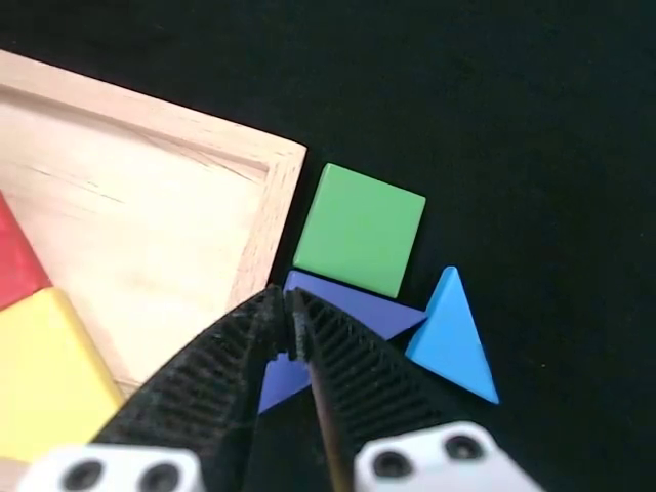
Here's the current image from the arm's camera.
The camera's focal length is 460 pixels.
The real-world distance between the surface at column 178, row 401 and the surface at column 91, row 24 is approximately thirteen centimetres.
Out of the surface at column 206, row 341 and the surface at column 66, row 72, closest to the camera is the surface at column 206, row 341.
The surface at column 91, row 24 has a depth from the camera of fifteen centimetres.
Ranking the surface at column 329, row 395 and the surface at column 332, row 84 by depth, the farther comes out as the surface at column 332, row 84.
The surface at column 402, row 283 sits sixteen centimetres from the camera.
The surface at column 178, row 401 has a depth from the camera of nine centimetres.
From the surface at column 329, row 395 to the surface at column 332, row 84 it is eleven centimetres.
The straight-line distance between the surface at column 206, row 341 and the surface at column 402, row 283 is eight centimetres.
